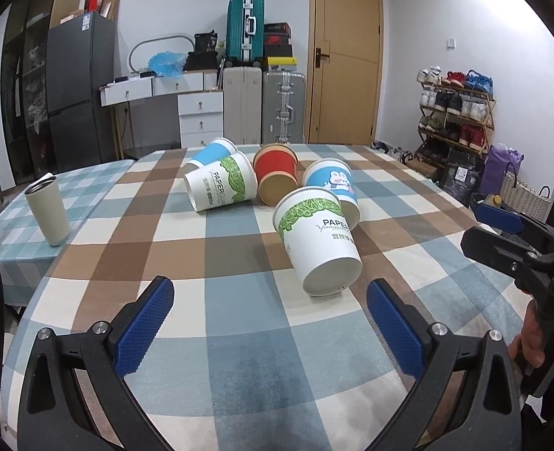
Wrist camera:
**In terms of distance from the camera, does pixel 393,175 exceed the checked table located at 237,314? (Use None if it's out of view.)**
Yes.

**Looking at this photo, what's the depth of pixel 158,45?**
Roughly 160 cm from the viewpoint.

